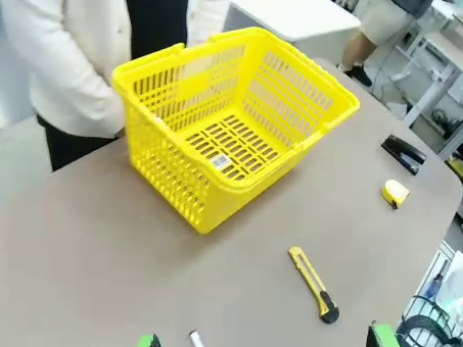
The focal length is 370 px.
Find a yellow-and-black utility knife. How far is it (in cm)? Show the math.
Location: (328, 311)
Edge pixels: (295, 246), (333, 322)
Size in the image = sqrt((333 - 295)^2 + (322 - 246)^2) = 85 px
Actual size: about 14.5 cm
Distance = focal length * actual size / size in the image = 370 * 14.5 / 85 = 63.1 cm
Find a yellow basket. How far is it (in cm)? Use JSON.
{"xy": [226, 112], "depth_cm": 75.2}
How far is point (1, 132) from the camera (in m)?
1.544
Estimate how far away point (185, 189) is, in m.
0.522
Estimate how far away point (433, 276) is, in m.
0.936
